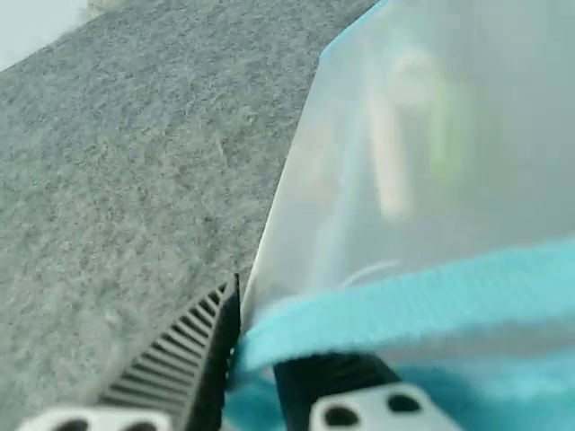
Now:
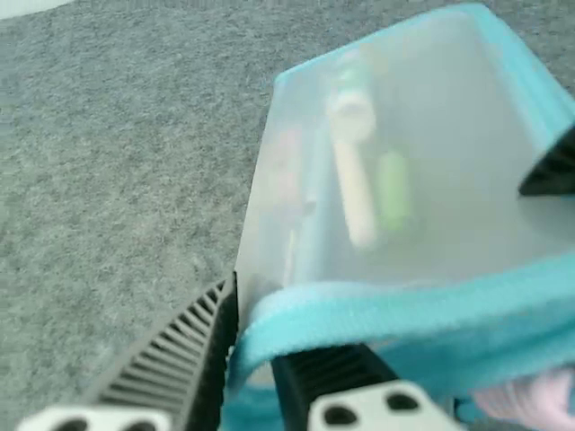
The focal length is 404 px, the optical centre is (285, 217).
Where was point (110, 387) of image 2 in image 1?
on the gripper
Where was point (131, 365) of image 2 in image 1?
on the gripper
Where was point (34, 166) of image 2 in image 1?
out of view
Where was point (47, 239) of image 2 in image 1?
out of view
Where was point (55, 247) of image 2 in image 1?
out of view
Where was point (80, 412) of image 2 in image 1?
on the gripper
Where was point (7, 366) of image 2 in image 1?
out of view
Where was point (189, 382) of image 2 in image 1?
on the gripper
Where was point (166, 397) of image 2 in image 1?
on the gripper
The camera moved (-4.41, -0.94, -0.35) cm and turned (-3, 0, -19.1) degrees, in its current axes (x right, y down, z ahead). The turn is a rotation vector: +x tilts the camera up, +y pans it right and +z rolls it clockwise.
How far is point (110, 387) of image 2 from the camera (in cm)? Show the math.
Same point in image 1: it moves with the camera, so can't triangulate
Depth ≈ 7.9 cm
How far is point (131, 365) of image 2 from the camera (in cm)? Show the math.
Same point in image 1: it moves with the camera, so can't triangulate
Depth ≈ 8.6 cm
